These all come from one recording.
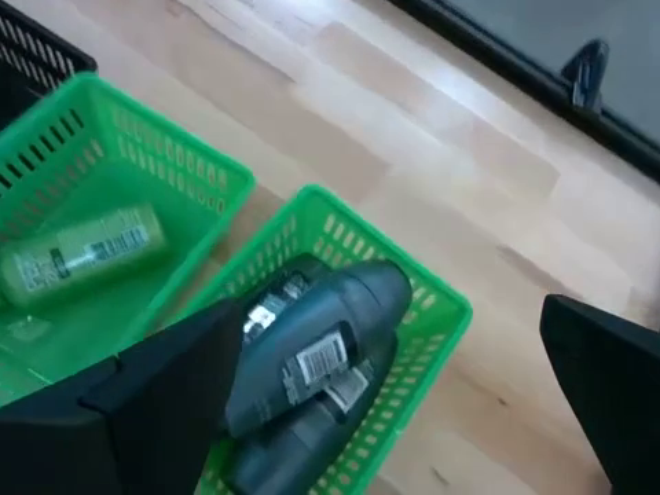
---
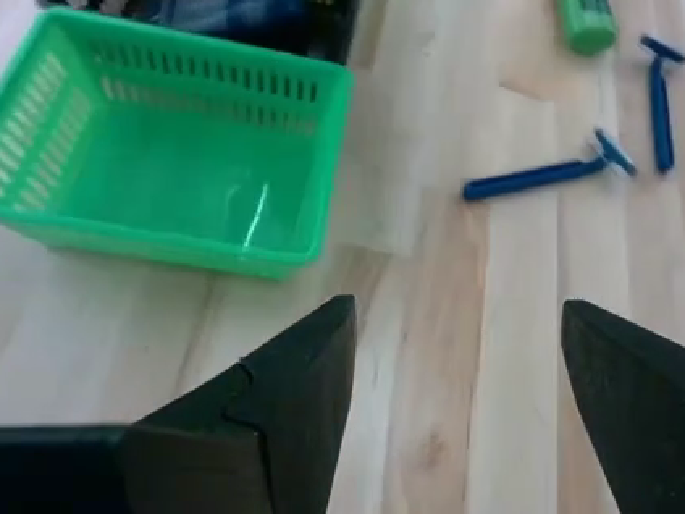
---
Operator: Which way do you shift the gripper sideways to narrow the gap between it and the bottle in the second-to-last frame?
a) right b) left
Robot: b
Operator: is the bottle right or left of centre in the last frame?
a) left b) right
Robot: b
